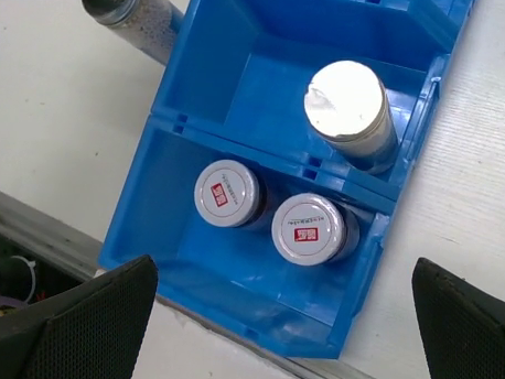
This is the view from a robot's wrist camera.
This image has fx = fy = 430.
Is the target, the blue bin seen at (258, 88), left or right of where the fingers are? left
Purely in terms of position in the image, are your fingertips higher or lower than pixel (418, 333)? higher
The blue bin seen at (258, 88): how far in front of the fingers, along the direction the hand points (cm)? ~34.3 cm
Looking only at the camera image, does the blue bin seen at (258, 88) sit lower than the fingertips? no
